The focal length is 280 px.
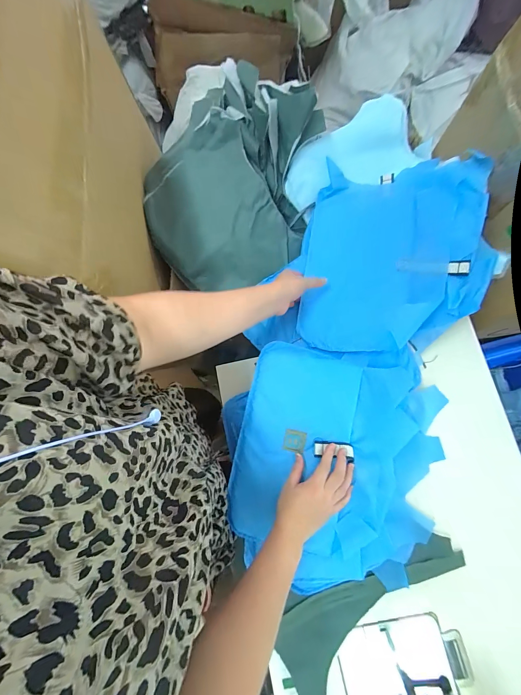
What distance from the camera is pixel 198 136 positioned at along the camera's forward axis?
0.545 m

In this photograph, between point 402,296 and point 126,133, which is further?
point 126,133

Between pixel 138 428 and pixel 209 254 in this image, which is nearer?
pixel 138 428

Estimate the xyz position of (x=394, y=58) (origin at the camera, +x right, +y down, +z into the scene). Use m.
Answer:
(0.567, -1.219, 1.178)

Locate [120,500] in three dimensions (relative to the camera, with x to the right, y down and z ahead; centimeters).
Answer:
(-10.1, 11.0, 20.2)

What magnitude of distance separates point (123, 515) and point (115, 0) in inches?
64.99

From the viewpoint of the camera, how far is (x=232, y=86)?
558 mm

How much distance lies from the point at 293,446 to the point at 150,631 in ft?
1.072

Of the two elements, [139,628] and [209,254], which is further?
[209,254]

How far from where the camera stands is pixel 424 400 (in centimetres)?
53.8

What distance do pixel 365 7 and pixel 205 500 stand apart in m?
1.724

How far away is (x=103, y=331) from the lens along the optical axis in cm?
24.4

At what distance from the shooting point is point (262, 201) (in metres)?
0.583

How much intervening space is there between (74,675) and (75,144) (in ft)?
3.162

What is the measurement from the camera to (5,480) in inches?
5.65

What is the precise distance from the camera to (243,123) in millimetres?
581

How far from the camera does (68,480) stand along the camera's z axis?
16.7 cm

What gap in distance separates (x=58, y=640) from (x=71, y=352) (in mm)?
172

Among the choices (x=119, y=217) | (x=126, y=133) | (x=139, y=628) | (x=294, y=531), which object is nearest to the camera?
(x=139, y=628)

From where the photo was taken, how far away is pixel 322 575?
456 millimetres

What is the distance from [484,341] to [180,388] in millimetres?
756

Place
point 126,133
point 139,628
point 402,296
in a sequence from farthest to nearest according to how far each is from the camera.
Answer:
1. point 126,133
2. point 402,296
3. point 139,628

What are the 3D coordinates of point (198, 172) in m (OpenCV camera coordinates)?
(-0.121, -0.340, 0.543)
